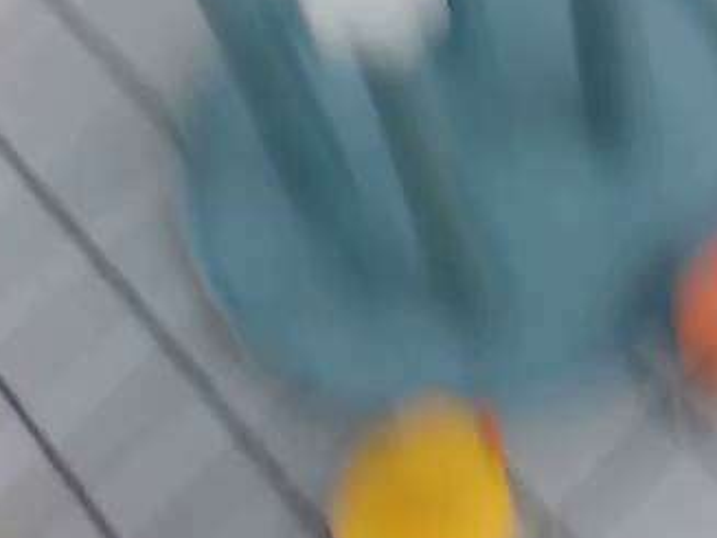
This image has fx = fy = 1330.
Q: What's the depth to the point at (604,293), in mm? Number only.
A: 414
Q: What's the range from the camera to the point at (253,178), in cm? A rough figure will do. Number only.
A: 46
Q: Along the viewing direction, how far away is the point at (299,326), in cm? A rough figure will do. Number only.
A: 43
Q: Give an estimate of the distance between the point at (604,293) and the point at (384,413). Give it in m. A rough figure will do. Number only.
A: 0.08
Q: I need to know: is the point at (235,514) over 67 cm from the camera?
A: no
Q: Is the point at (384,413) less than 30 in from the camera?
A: yes
